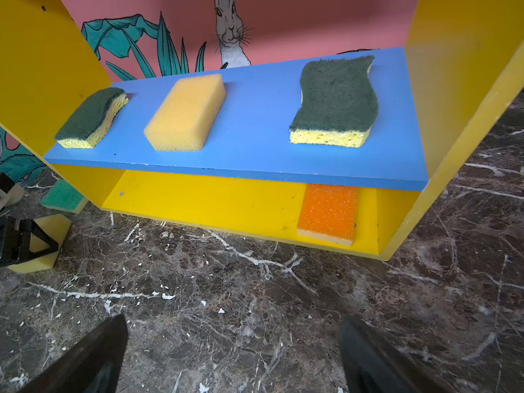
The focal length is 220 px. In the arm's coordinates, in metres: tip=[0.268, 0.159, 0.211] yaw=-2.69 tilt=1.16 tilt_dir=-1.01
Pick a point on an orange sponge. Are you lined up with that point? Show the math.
Orange sponge: at (329, 213)
Spot straight below the gripper: (275, 368)
Offset right in the image ≈ 0.097 m
Offset up in the image ≈ 0.155 m
Image right, in the arm's axes = (cos(yaw), sin(yaw)) = (cos(-2.69), sin(-2.69)) = (-0.900, -0.436)
Image up, in the arm's axes = (-sin(yaw), cos(yaw)) = (0.436, -0.900)
Move = offset right × image right + offset up × image up = 0.097 × (-0.900, -0.436) + 0.155 × (0.436, -0.900) = (-0.020, -0.182) m
Target = tip + move = (0.268, 0.159) + (-0.020, -0.182) = (0.248, -0.023) m
Distance to move = √((-0.020)² + (-0.182)²) = 0.183 m
Lined up (within 0.02 m)? 0.183 ≥ 0.02, so no
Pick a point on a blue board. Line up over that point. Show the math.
Blue board: at (259, 135)
Spot straight below the gripper: (275, 368)
Offset right in the image ≈ 0.022 m (as if seen from straight overhead; perspective puts the point's pixel left of the landing spot)
Offset up in the image ≈ 0.188 m
Image right, in the arm's axes = (cos(yaw), sin(yaw)) = (cos(-2.69), sin(-2.69)) = (-0.900, -0.436)
Image up, in the arm's axes = (-sin(yaw), cos(yaw)) = (0.436, -0.900)
Move = offset right × image right + offset up × image up = 0.022 × (-0.900, -0.436) + 0.188 × (0.436, -0.900) = (0.062, -0.179) m
Target = tip + move = (0.268, 0.159) + (0.062, -0.179) = (0.330, -0.020) m
Distance to move = √(0.062² + (-0.179)²) = 0.189 m
Lined up already (within 0.02 m)? 0.189 ≥ 0.02, so no
